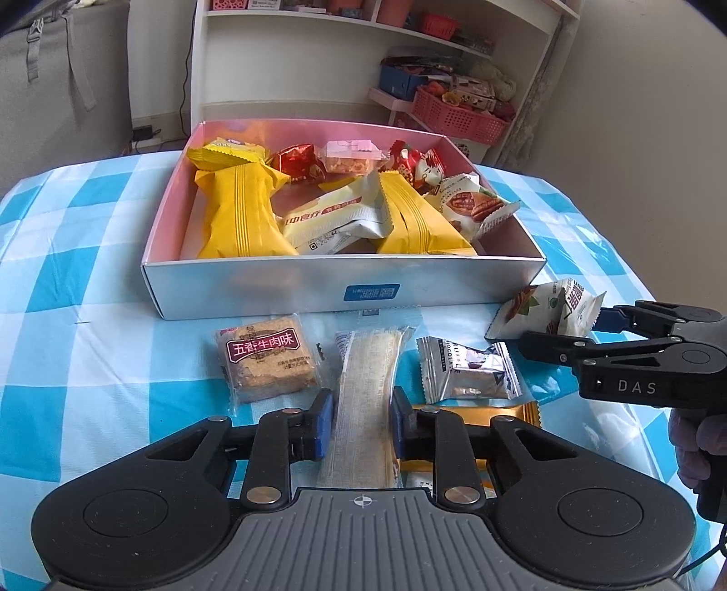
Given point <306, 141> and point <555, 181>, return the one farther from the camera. Point <555, 181>.
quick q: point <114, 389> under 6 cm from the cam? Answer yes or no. No.
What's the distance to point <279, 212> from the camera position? 24.0 cm.
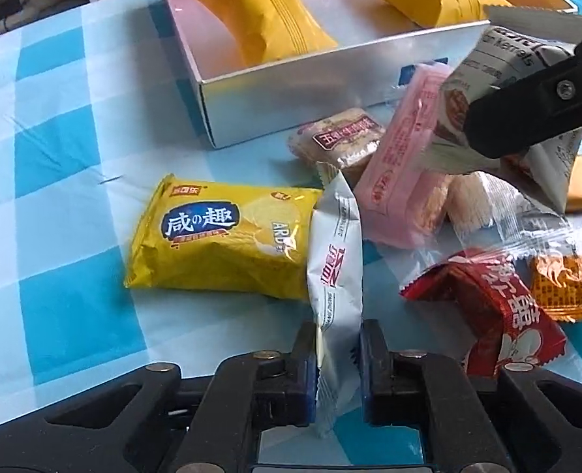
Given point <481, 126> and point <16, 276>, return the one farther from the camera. Point <16, 276>.
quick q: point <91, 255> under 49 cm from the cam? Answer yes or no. Yes.
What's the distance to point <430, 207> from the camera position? 19.7 cm.
